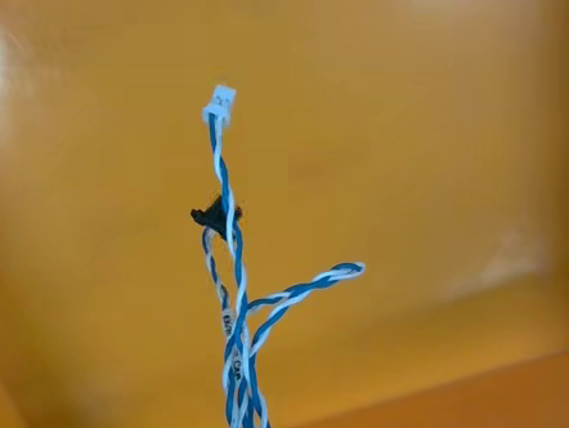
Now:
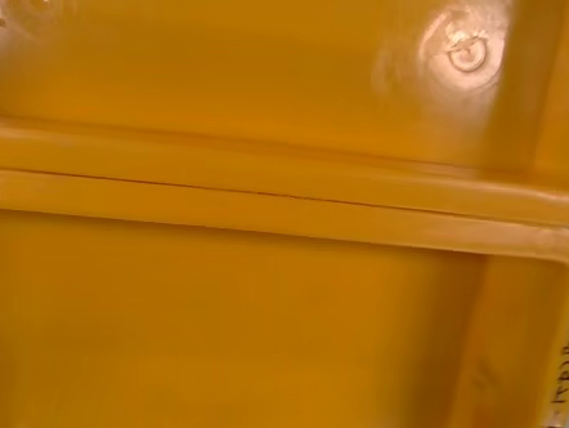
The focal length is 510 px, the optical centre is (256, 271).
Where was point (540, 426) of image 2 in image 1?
out of view
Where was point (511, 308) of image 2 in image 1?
out of view
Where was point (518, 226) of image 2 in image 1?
out of view
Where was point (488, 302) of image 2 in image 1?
out of view
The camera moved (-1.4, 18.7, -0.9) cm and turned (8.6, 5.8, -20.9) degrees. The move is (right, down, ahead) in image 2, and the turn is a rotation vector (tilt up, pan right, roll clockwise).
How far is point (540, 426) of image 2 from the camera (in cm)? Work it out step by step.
Same point in image 1: out of view, so can't triangulate
Depth ≈ 23.8 cm
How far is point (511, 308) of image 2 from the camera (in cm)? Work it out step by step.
Same point in image 1: out of view, so can't triangulate
Depth ≈ 26.2 cm
